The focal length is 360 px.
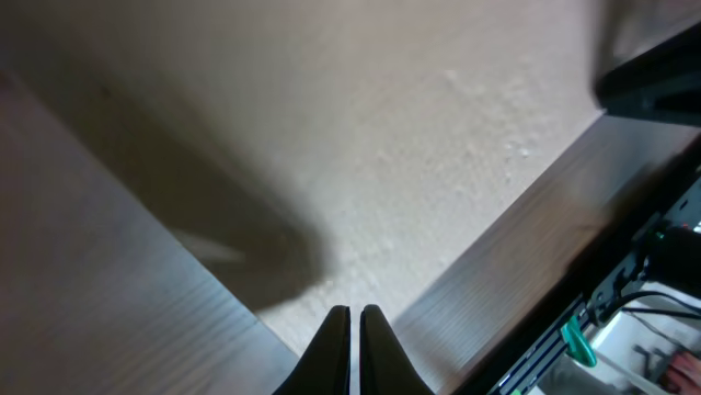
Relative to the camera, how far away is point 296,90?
189 mm

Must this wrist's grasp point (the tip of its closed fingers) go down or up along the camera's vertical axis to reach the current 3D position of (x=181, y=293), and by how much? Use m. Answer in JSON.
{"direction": "down", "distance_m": 0.019}

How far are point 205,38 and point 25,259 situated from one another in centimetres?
13.1

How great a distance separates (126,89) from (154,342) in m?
0.136

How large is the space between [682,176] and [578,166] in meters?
0.174

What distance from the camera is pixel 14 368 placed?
17.2cm

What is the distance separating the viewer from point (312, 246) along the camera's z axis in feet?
0.725

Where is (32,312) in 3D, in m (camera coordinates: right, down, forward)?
(-0.154, 0.055, 0.169)

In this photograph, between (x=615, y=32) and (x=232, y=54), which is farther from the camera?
(x=615, y=32)

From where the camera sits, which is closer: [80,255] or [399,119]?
[80,255]

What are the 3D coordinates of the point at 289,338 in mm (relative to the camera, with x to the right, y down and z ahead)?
(-43, 93, 235)

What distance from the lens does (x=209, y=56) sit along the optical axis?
6.63 inches

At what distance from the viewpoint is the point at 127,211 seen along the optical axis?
0.175m

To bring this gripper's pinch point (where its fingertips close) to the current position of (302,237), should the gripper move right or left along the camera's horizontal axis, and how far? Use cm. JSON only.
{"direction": "left", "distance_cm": 3.0}

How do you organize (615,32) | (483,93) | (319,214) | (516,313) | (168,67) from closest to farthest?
(168,67) → (319,214) → (483,93) → (615,32) → (516,313)

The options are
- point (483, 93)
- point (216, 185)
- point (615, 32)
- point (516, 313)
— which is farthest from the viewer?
point (516, 313)

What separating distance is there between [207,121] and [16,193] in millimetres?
86

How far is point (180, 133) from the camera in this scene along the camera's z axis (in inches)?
6.84

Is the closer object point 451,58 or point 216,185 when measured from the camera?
point 216,185

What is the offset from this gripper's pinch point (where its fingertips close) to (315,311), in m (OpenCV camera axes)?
(-0.024, 0.040, 0.138)

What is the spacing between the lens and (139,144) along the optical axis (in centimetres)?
16.8

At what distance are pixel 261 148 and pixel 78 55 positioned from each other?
0.086 metres

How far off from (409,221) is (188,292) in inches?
5.74

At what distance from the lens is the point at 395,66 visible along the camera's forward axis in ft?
0.690

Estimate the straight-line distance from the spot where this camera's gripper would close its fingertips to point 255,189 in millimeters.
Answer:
120

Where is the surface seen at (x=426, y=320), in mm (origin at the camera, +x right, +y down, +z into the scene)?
(60, 101, 293)

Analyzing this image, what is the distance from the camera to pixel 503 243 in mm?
309
